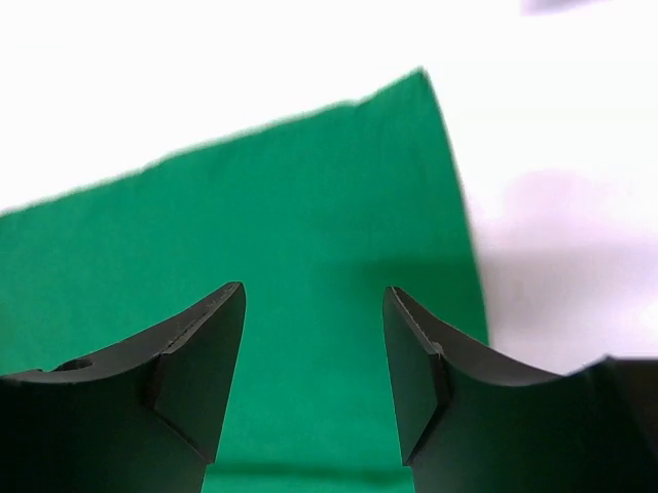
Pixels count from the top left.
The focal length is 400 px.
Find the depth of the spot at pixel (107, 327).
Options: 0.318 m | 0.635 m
0.318 m
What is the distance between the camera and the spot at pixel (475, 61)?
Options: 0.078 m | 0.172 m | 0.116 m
0.172 m
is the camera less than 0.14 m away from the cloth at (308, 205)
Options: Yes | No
No
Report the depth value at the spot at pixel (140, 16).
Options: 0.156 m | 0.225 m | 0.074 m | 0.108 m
0.225 m
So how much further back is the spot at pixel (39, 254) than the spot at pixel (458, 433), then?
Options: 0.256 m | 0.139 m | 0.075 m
0.256 m
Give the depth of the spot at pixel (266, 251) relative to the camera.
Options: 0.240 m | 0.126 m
0.240 m
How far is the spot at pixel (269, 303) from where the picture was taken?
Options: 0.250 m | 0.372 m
0.250 m
